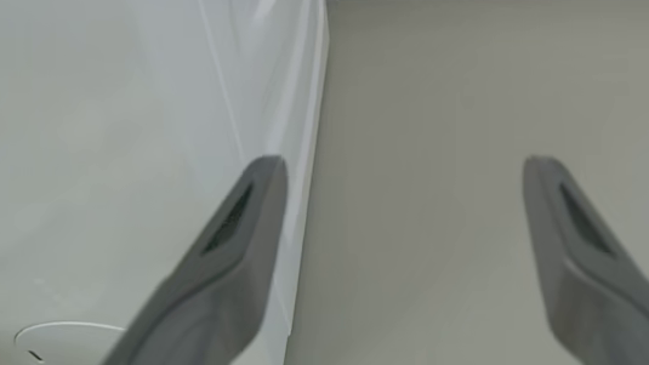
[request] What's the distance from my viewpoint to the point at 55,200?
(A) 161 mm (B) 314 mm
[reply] B
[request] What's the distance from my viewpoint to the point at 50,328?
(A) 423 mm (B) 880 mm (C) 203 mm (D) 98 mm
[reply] A
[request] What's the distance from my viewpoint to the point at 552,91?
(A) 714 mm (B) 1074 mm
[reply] A
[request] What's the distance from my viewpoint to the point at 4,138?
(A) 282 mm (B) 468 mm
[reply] A
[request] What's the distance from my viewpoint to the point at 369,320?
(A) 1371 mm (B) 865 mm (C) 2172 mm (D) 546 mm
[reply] D
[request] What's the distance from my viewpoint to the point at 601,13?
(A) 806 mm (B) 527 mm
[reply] A
